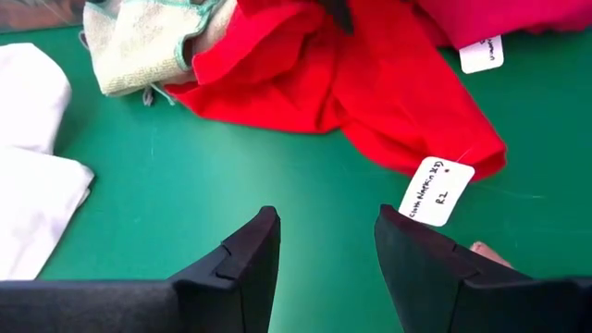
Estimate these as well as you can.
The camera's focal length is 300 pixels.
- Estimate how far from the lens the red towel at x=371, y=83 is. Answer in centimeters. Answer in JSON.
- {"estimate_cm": 23.8}
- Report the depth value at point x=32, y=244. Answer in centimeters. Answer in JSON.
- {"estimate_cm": 24.3}
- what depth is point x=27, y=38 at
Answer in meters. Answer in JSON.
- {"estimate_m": 0.351}
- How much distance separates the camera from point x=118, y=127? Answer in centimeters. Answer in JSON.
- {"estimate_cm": 28.9}
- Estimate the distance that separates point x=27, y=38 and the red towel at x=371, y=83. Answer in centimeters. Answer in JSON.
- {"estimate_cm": 40.5}
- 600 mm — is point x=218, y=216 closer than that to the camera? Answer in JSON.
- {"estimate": true}
